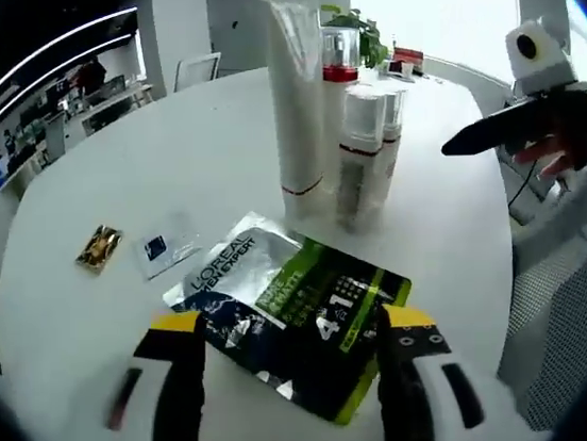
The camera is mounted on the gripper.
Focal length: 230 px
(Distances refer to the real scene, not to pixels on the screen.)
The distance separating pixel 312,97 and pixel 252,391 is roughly 201 mm.
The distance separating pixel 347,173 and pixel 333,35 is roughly 118 mm.
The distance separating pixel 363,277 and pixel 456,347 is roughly 99 mm.
